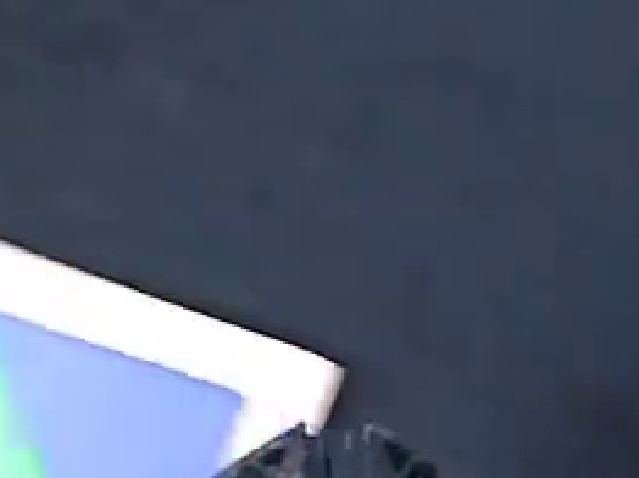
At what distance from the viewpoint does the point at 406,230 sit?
0.204 m

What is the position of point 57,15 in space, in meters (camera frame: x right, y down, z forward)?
(-0.048, -0.041, 0.212)

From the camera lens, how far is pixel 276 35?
0.211 meters

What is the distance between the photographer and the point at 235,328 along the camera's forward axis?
19.9 centimetres

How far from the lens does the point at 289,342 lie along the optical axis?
0.657 feet

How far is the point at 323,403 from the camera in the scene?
0.648 ft

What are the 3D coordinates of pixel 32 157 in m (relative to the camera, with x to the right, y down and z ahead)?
(-0.051, -0.014, 0.207)

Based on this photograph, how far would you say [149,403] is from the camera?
0.638 feet

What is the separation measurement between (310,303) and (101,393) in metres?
0.040

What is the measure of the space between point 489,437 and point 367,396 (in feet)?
0.077

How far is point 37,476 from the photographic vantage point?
0.630 ft

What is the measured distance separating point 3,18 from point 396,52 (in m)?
0.072

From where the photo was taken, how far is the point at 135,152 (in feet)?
0.680

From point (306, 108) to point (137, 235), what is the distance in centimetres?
3.9

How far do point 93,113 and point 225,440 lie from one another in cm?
6.4

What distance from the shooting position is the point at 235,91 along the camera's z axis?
20.9cm

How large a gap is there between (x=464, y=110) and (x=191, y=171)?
5.2 centimetres

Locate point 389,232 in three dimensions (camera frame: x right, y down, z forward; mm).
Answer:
(13, -1, 204)
